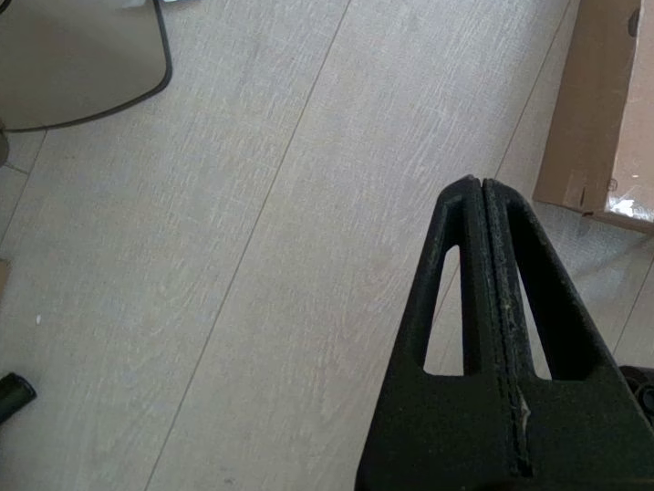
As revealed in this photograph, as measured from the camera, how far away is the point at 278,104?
61.7cm

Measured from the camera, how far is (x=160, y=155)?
622 mm

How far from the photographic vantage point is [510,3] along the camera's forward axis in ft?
1.981

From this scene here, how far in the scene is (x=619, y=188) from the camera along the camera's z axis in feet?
1.488

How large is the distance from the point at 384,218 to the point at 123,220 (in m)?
0.260

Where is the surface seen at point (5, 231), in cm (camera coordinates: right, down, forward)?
(-30.5, -1.5, 63.1)

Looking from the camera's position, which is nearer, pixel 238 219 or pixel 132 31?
pixel 132 31

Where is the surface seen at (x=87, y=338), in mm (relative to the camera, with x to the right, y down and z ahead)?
(-236, 92, 648)

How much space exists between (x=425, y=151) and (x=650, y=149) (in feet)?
0.776

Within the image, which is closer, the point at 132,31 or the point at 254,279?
the point at 132,31

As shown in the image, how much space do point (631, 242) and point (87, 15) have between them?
569mm

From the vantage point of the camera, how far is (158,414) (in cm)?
65.8

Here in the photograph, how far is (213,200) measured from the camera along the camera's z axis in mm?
629

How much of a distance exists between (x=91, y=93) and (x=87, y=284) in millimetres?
203

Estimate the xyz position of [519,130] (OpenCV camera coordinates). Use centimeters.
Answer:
(21.0, -12.6, 62.2)

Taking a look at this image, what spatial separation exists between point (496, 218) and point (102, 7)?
1.300ft

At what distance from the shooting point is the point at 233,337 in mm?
649

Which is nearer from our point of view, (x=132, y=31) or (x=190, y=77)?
(x=132, y=31)

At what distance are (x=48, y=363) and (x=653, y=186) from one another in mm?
600

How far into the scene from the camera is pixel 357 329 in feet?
2.132

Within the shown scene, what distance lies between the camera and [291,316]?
2.122 feet
